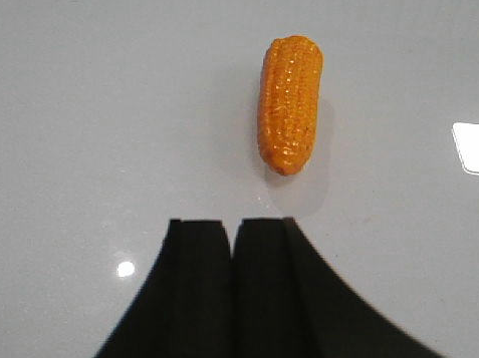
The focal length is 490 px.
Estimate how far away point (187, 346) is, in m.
0.07
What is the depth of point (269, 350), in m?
0.08
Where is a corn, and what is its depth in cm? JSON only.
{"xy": [291, 71], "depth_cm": 35.1}
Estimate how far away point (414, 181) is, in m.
0.33
